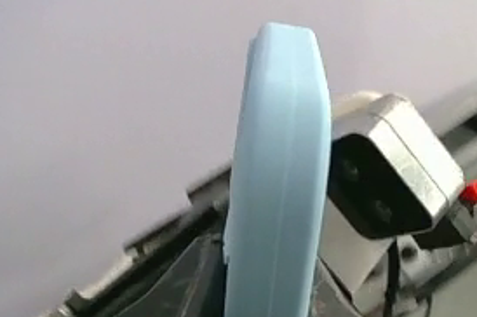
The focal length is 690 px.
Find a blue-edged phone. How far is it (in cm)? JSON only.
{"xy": [282, 138], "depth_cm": 9.3}
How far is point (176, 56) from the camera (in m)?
0.793
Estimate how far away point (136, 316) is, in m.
0.100
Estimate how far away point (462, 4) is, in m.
0.919
